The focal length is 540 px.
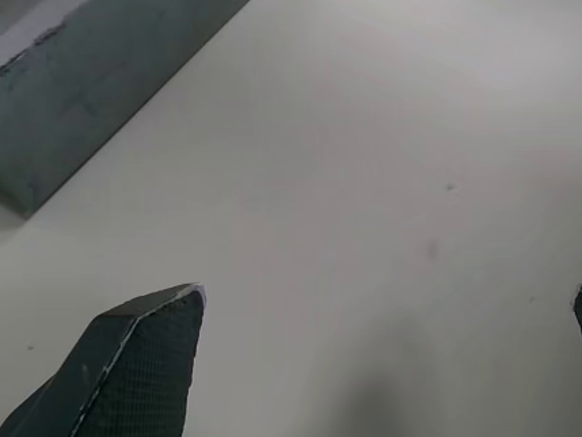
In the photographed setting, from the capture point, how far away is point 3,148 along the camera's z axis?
14.7 cm

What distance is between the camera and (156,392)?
0.253 feet

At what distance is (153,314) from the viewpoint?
7.9cm

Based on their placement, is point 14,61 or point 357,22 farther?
point 357,22

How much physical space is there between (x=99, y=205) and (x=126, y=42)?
0.165ft

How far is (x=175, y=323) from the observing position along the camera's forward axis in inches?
3.44

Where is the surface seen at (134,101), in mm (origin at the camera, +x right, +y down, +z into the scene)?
(-51, -39, 186)

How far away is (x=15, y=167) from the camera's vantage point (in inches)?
6.05

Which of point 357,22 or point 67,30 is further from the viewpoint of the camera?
point 357,22

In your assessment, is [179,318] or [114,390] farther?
[179,318]

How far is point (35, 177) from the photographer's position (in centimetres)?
16.2

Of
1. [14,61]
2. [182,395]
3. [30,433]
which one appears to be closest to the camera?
[30,433]

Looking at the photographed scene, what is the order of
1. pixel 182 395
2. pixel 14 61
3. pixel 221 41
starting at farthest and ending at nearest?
pixel 221 41
pixel 14 61
pixel 182 395

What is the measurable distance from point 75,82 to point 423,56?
4.67 inches

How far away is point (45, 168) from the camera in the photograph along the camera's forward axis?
16.4 centimetres

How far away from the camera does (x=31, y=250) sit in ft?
0.538

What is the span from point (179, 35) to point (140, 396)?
0.489ft

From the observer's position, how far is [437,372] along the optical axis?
136mm

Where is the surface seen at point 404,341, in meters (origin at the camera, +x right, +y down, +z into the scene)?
(0.031, 0.033, 0.141)

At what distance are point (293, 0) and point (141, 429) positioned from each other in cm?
18.8

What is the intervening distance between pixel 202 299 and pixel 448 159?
0.105 metres

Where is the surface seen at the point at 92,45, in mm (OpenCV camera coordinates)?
(-55, -48, 158)

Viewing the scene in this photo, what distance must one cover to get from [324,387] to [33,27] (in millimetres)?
117
